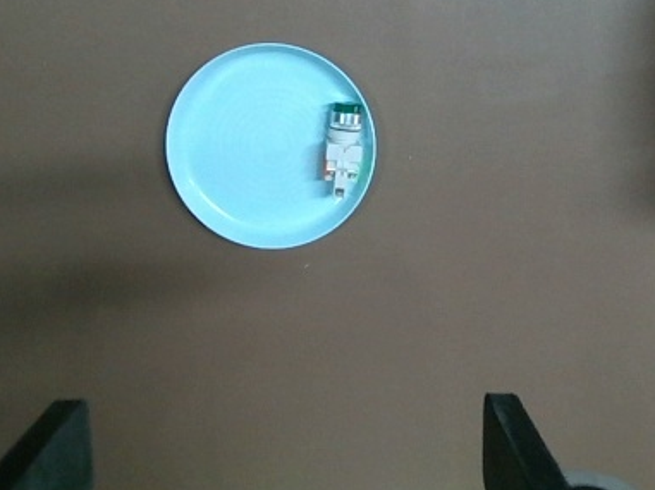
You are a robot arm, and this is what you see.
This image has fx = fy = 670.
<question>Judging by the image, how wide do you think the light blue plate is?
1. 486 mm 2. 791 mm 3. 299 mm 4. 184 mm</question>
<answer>4.</answer>
